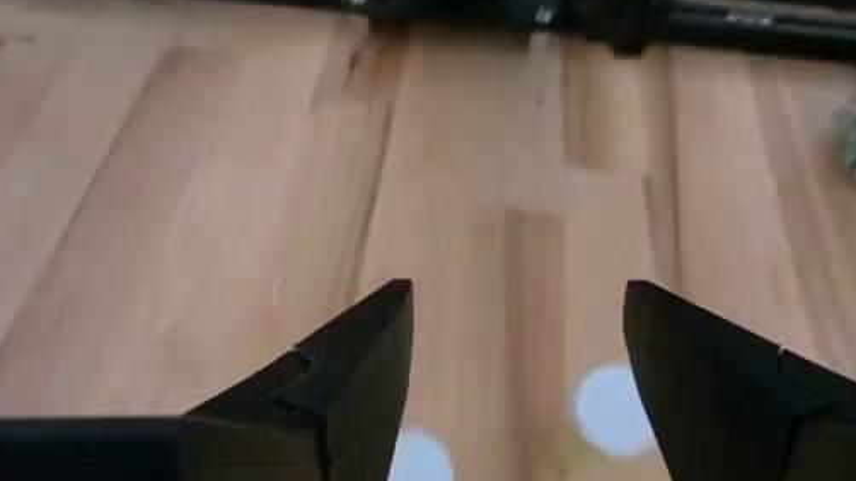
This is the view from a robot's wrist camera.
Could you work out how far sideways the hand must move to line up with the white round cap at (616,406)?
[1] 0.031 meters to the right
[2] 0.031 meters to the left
1
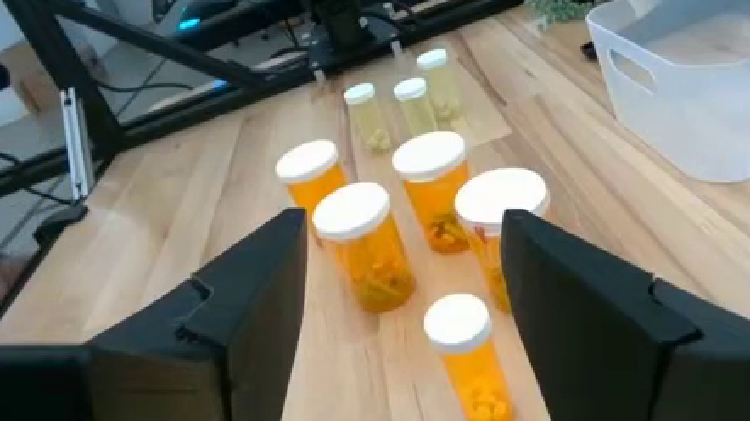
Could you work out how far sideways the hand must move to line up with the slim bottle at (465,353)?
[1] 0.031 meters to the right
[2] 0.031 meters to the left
1
